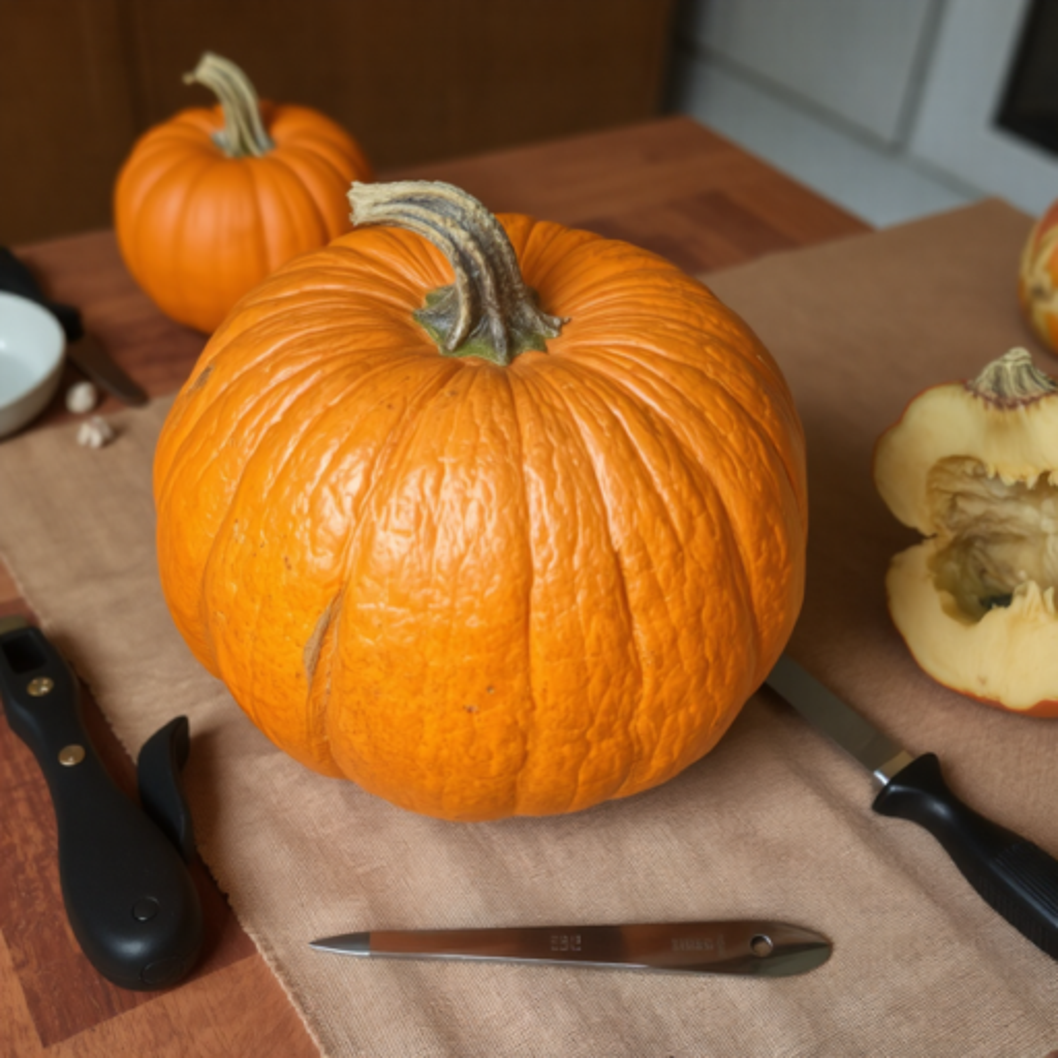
**Question:** how far between the large orange pumpkin @ (484, 513) and the pumpkin stem @ (476, 269)
**Answer:** 9.3 cm

**Question:** For a 10 cm opening, is the large orange pumpkin @ (484, 513) narrow enough? Reply YES or NO.
**Answer:** NO

**Question:** Work out how far the large orange pumpkin @ (484, 513) is from the camera's viewpoint.
**Answer:** 56.4 cm

**Question:** So how far away from us is the pumpkin stem @ (476, 269) in this picture?
**Answer:** 59.3 cm

